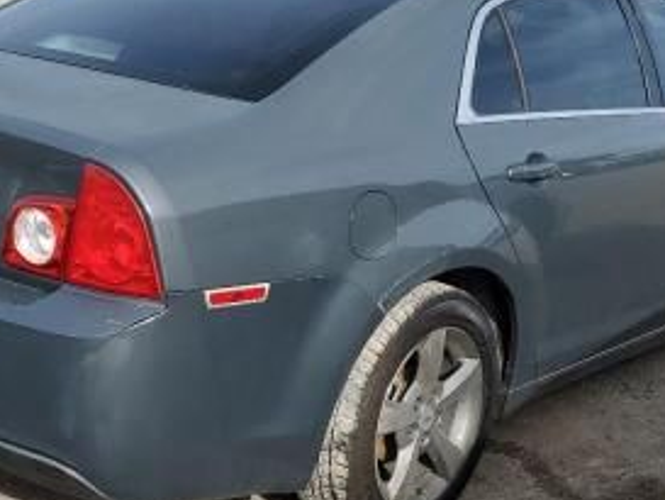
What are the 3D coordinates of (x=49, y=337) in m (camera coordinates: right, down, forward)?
(-0.61, 0.19, 2.65)

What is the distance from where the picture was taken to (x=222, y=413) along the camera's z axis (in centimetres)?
284

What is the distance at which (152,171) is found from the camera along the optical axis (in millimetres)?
2674

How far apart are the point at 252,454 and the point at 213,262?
1.71 feet

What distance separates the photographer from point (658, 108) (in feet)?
14.1

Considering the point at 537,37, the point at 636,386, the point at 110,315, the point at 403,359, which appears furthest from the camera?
the point at 636,386

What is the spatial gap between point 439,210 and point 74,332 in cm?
108

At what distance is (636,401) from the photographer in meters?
4.70

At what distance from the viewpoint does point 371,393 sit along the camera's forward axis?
3.17 m

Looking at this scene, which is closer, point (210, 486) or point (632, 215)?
point (210, 486)

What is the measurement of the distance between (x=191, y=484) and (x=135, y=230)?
2.08 feet

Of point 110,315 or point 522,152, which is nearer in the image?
point 110,315

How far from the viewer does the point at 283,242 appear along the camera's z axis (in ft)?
9.39

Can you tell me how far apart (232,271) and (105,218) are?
31 cm

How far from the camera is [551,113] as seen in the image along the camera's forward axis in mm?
3790

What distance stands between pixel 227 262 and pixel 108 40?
41.7 inches

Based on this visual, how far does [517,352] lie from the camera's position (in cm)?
375

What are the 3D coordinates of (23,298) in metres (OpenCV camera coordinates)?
(-0.70, 0.11, 2.75)

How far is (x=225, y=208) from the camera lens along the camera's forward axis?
276cm

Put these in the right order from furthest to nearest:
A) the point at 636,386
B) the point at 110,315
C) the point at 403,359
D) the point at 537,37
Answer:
the point at 636,386 > the point at 537,37 > the point at 403,359 > the point at 110,315

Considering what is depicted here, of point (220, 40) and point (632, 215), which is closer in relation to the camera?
point (220, 40)

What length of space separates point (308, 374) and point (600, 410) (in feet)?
6.28

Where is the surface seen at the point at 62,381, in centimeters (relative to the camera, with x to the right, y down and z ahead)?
(-59, 29, 266)
